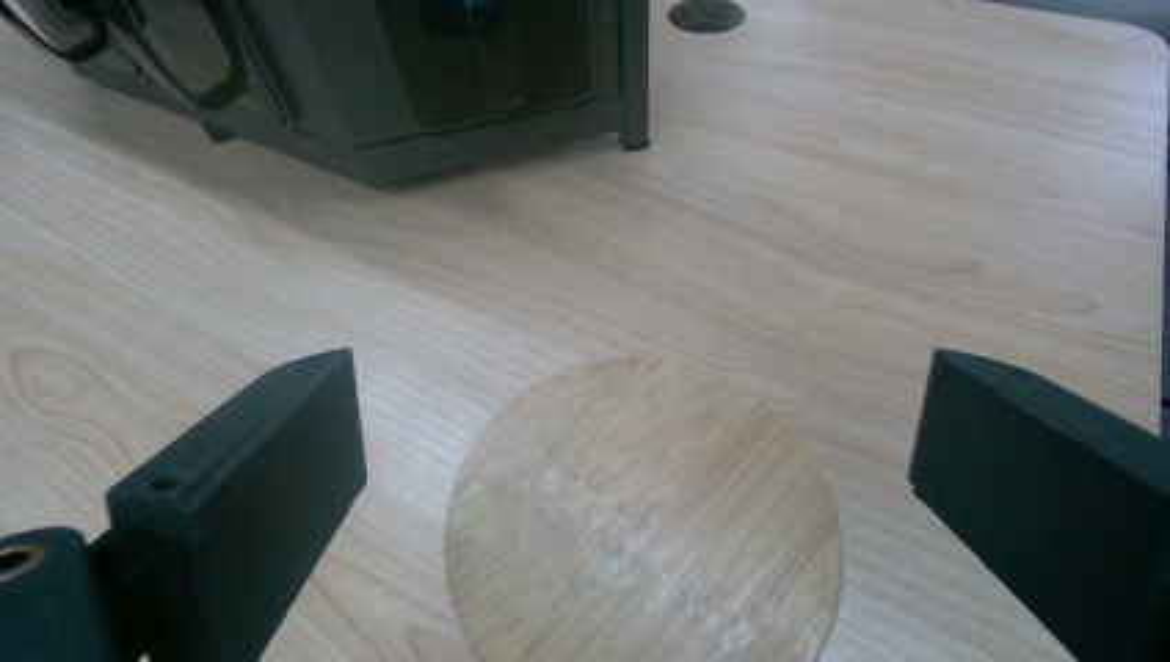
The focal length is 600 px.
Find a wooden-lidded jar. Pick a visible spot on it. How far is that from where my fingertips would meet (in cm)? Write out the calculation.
Where the fingertips would meet: at (631, 366), depth ≈ 11.2 cm
Wooden-lidded jar: at (644, 508), depth ≈ 10.0 cm
Forward = object depth - fingertip depth = 10.0 - 11.2 = -1.2 cm
Right of the fingertips ≈ 0.1 cm
Down from the fingertips ≈ 2.3 cm
Distance = √(forward² + right² + down²) = √((-1.2)² + 0.1² + 2.3²) = 2.6 cm
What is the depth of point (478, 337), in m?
0.23
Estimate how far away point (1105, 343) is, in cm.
21.5
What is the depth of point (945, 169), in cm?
27.7
